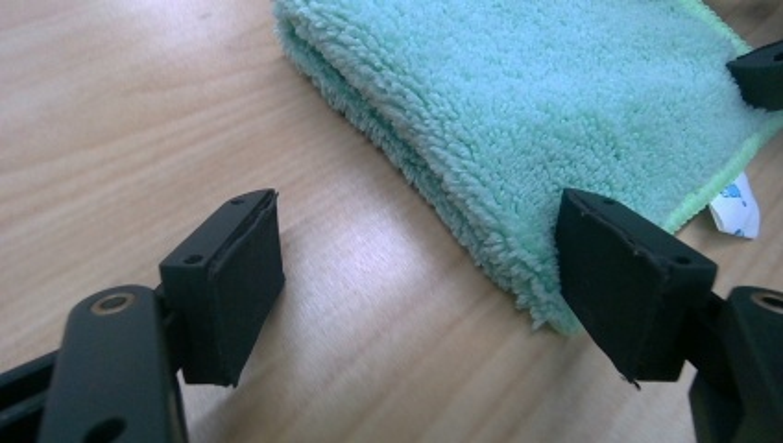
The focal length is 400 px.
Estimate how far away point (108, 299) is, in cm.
6.4
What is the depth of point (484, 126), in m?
0.107
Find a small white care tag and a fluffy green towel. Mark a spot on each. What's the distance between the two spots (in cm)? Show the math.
Small white care tag: pixel (735, 211), depth: about 11.7 cm
Fluffy green towel: pixel (519, 98), depth: about 11.1 cm
Gap in the image plane: about 7.3 cm
Depth gap = 11.7 - 11.1 = 0.6 cm
Total distance = sqrt(gap in the image plane^2 + depth gap^2) = sqrt(7.3^2 + 0.6^2) = 7.3 cm
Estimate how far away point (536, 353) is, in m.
0.101
